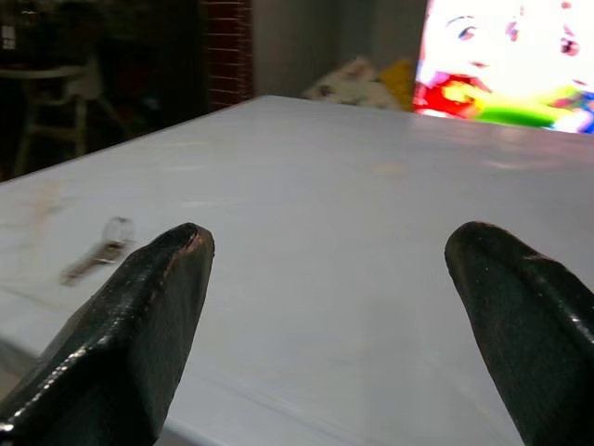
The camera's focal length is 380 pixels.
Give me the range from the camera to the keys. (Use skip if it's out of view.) 30.9 centimetres
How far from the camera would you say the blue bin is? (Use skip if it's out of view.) skip
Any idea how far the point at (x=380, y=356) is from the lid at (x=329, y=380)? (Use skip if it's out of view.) skip
